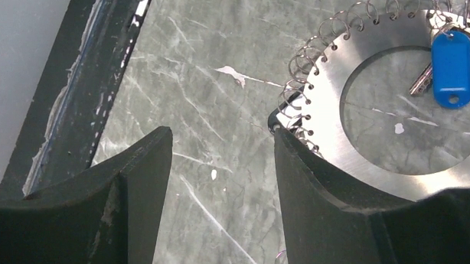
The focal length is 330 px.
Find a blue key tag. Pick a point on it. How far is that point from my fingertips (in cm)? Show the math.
Where the fingertips would meet: at (220, 136), depth ≈ 14.9 cm
Blue key tag: at (451, 52), depth ≈ 20.8 cm
Forward = object depth − fingertip depth = 20.8 − 14.9 = 5.9 cm
Right of the fingertips ≈ 14.3 cm
Down from the fingertips ≈ -4.5 cm
Straight-line distance = √(forward² + right² + down²) = √(5.9² + 14.3² + (-4.5)²) = 16.1 cm
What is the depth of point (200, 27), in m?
0.311
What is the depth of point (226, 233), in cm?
25.6
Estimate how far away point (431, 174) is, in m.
0.208
